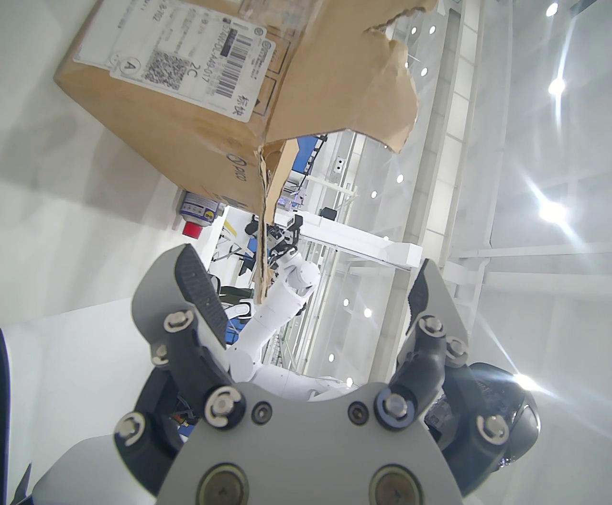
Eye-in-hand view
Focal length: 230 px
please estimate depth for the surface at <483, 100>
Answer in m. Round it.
4.8 metres
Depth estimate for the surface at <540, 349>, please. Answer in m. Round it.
3.2 metres
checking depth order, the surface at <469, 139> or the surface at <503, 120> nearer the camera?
the surface at <503, 120>
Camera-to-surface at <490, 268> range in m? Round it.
4.3 metres
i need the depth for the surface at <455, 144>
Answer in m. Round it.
5.1 metres
